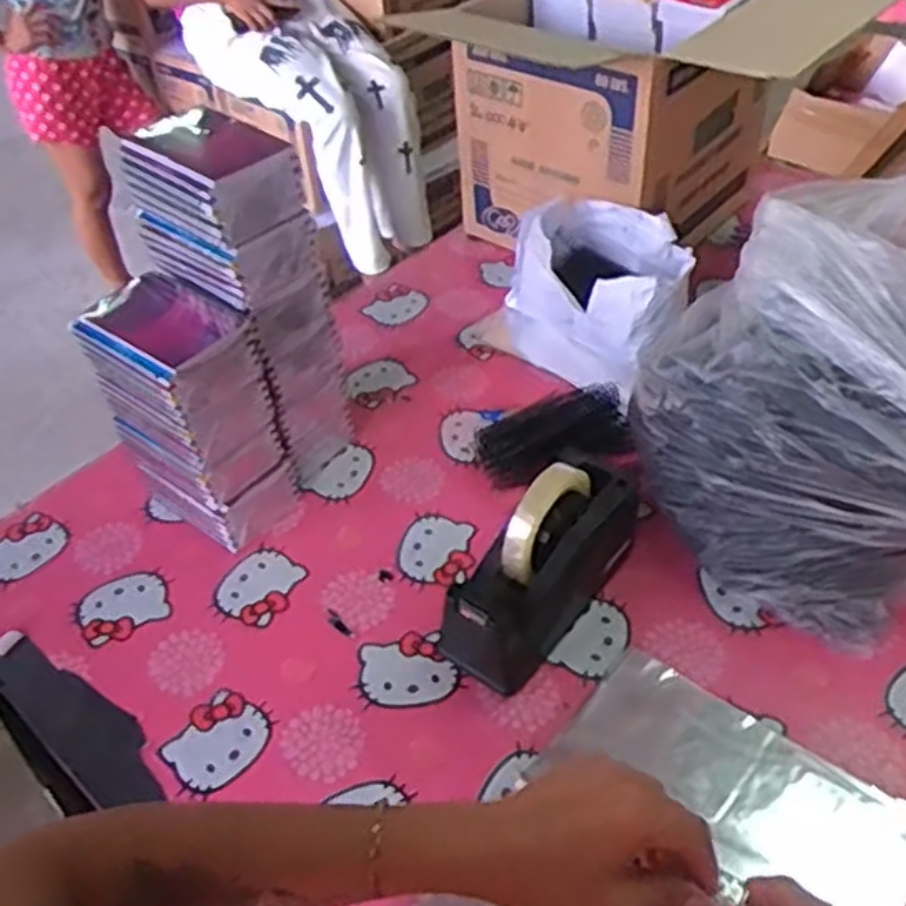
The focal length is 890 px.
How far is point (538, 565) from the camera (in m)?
0.71
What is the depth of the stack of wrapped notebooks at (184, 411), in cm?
83.9
